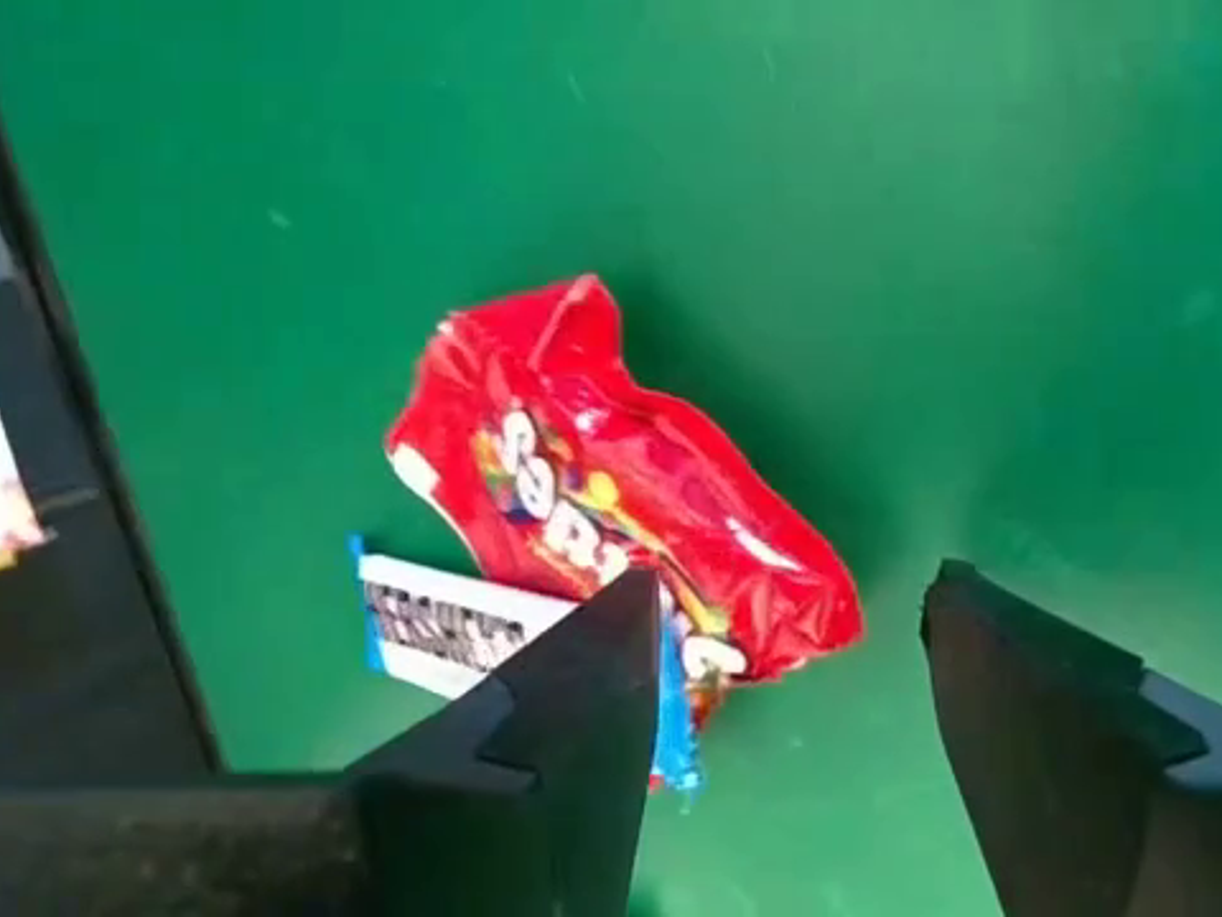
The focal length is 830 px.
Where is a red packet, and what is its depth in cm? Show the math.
Location: (622, 520)
Endpoints: (445, 318), (764, 682)
Size in pixels = sqrt((764 - 445)**2 + (682 - 318)**2) = 484 px
Physical size ~ 7.3 cm
Depth = focal length * physical size / size in pixels = 830 * 7.3 / 484 = 12.5 cm
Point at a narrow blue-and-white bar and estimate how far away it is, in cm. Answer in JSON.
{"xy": [446, 625], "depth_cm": 16.5}
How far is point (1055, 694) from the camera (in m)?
0.072
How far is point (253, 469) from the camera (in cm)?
19.6
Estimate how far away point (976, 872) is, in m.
0.135
